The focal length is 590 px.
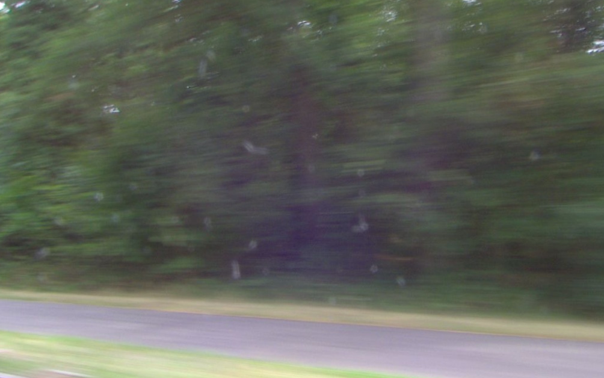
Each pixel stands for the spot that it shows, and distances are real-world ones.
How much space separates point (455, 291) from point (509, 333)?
3072 mm

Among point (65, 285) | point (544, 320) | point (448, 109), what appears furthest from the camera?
point (65, 285)

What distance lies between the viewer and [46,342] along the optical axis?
915 cm

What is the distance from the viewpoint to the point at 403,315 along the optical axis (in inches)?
436

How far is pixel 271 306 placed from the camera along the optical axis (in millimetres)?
12590

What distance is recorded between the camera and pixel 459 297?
11.5m

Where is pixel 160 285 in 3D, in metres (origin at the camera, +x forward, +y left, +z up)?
(15.82, 3.81, -2.50)

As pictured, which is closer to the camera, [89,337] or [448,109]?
[89,337]

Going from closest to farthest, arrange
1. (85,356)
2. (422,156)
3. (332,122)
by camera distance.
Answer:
(85,356) < (422,156) < (332,122)

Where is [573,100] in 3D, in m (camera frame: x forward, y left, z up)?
(10.11, -4.62, 1.42)

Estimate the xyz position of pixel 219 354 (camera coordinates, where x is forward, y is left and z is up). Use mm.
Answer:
(7794, 1107, -2137)

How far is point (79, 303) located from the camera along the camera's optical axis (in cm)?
1458

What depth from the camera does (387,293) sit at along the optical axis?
13026 millimetres

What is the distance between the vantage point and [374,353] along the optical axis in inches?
310

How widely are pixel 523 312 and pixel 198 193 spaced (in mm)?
7980

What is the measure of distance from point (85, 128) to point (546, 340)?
65.9ft

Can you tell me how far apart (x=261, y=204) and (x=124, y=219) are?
15.4 feet

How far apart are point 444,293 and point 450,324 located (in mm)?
2380

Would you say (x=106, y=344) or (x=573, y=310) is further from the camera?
(x=573, y=310)

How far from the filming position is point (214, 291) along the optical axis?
1487cm

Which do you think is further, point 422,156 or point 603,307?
point 422,156

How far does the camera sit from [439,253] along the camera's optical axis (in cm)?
1353

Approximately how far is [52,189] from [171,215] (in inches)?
247
